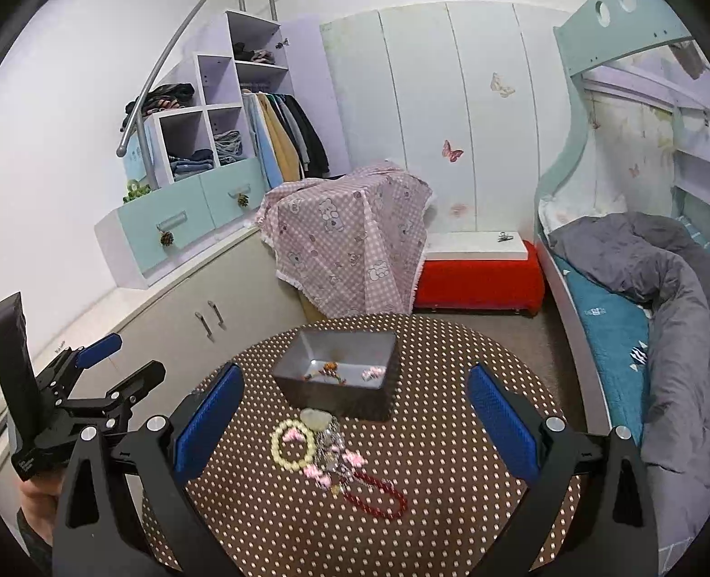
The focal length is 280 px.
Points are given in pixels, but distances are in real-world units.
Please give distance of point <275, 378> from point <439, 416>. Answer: Straight line: 20.4 cm.
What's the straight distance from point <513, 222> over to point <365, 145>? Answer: ~99.0 cm
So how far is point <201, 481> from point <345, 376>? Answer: 25.3 cm
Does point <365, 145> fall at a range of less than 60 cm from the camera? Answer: No
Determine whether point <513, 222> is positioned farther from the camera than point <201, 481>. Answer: Yes
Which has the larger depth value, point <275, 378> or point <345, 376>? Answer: Point <345, 376>.
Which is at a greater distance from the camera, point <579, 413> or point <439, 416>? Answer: Point <579, 413> is the farther one.
